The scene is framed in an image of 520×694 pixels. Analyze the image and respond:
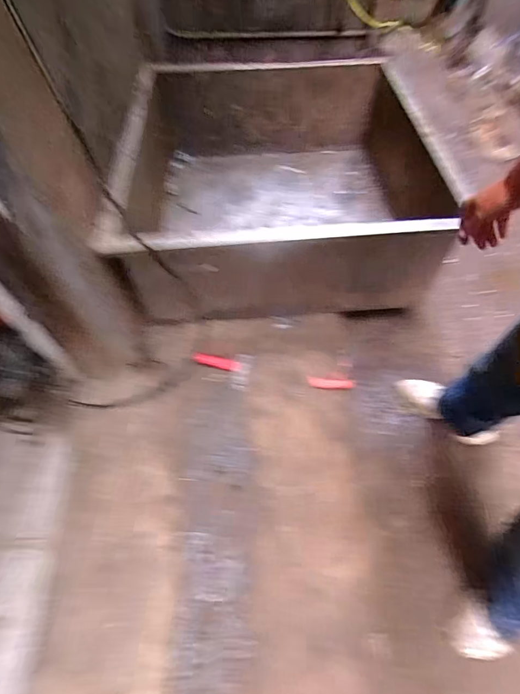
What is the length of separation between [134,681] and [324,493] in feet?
1.790

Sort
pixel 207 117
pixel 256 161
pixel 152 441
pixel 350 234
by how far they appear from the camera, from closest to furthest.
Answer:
pixel 350 234, pixel 152 441, pixel 207 117, pixel 256 161

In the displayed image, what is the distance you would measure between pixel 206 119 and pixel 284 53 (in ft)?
1.800

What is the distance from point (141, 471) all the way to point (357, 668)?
66.0cm

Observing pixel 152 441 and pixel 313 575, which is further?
pixel 152 441

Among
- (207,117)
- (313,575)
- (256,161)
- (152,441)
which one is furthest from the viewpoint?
(256,161)

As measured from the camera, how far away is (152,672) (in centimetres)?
96.3

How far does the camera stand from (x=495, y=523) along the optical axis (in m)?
1.049

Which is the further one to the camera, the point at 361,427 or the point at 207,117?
the point at 207,117

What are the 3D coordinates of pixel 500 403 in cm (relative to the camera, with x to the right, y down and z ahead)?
(47.0, 10.0, 76.8)

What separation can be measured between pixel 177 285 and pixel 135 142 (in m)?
0.578

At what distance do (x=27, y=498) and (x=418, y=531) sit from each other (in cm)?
106.5

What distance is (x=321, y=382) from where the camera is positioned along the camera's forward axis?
1.248 m

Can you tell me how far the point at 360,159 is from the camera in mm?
1654

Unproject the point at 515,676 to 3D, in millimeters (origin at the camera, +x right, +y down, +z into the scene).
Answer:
(545, 676, 942)

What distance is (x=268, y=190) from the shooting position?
1559mm

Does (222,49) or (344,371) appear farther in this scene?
(222,49)

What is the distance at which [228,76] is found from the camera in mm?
1411

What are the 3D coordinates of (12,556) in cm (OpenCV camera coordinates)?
(-64.6, 52.6, 116.1)

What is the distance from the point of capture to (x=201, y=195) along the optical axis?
5.116 feet

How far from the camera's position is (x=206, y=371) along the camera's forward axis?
1285 millimetres

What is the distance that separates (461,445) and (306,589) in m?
0.558

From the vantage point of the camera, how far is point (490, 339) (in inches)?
51.85
